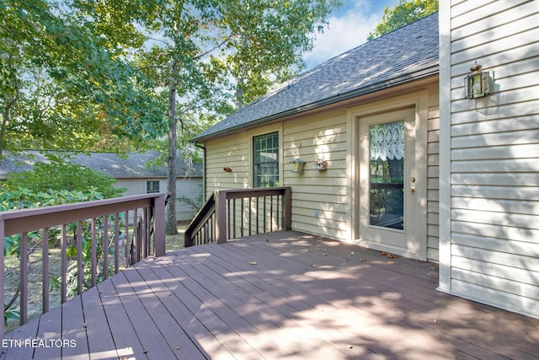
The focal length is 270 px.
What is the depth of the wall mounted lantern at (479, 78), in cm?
210.9
